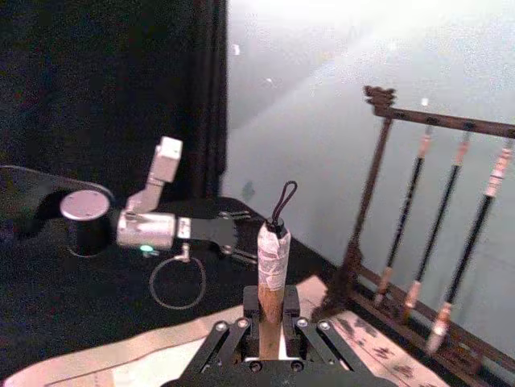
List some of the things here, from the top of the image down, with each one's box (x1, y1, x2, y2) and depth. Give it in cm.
black curtain: [0, 0, 226, 204], 84.8 cm
dark wooden brush rack: [314, 86, 515, 387], 37.7 cm
black hanging calligraphy brush: [426, 139, 513, 355], 38.2 cm

